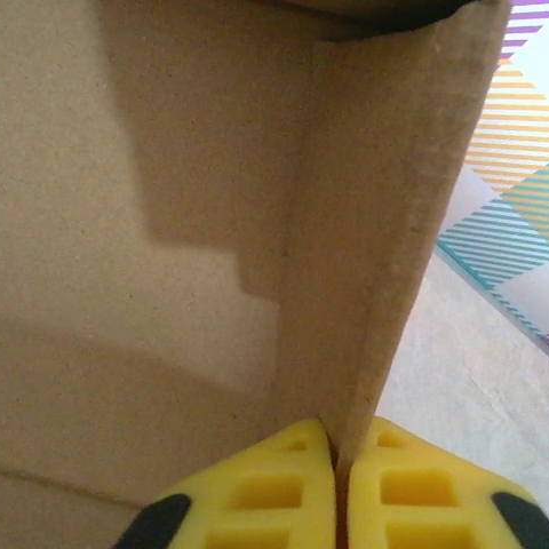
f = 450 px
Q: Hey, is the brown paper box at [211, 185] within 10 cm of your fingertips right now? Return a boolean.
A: True
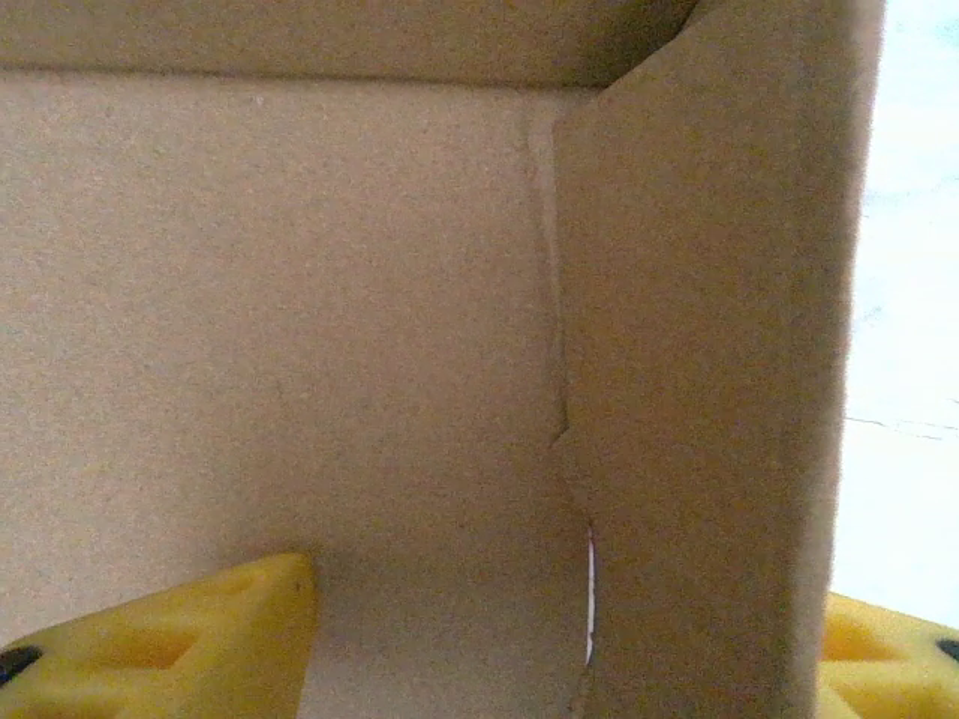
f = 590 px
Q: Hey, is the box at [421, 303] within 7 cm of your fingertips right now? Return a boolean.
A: True
